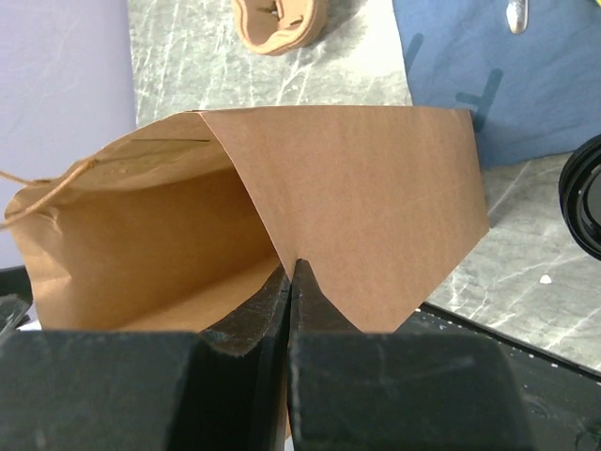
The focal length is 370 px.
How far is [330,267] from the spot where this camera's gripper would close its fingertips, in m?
0.016

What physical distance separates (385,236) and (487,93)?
223 millimetres

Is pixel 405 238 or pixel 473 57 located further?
pixel 473 57

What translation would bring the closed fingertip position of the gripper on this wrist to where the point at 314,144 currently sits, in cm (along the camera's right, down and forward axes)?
(0.8, -5.2, 0.7)

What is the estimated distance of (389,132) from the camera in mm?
209

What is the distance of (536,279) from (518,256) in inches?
1.06

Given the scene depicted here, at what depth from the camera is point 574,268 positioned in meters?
0.335

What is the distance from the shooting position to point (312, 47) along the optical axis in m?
0.430

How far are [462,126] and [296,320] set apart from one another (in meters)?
0.284

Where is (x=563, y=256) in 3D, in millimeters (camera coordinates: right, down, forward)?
(237, 31, 338)

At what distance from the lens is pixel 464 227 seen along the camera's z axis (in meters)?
0.297

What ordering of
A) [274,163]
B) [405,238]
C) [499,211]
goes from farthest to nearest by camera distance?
[499,211], [405,238], [274,163]

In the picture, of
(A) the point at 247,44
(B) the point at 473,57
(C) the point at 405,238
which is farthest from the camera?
(A) the point at 247,44

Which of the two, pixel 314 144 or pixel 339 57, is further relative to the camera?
pixel 339 57

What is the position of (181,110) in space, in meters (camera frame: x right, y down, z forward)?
(-0.204, -0.183, 0.593)

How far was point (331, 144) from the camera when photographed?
0.166 meters

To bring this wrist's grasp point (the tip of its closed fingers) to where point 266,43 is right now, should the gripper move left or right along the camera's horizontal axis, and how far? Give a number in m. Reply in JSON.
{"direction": "left", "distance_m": 0.039}

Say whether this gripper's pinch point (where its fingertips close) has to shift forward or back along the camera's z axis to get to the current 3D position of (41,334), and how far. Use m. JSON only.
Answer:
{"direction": "back", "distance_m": 0.115}

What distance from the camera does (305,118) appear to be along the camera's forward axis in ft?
0.511

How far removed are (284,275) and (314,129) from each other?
0.220ft

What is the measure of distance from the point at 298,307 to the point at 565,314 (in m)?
0.362

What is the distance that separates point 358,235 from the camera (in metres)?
0.175

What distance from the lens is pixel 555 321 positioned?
356 mm

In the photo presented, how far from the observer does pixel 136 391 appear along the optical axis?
3.1 centimetres

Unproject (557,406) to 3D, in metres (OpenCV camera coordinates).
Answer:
(0.255, 0.186, 0.372)

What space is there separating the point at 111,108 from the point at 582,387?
78.1 centimetres
